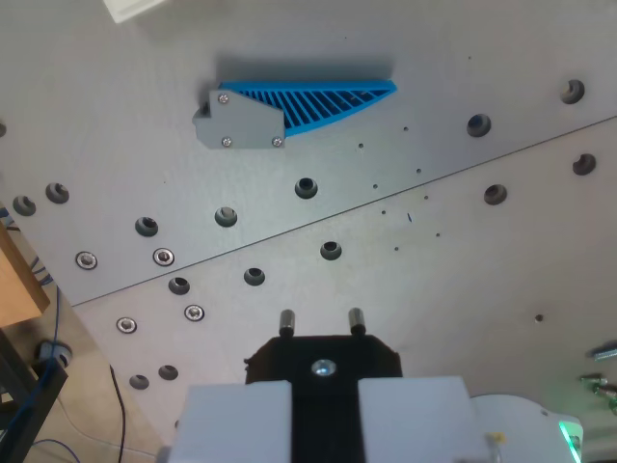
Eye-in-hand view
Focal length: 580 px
Operator: The wooden block or the grey bracket, which one's closer?
Robot: the grey bracket
Operator: Of the blue ribbed wedge and the green light, which has the smaller depth?
Robot: the blue ribbed wedge
Operator: Tell me the width of the grey bracket in the real world.
Robot: around 0.038 m
Operator: How far does the camera sit from the grey metal plate?
Robot: around 0.519 m
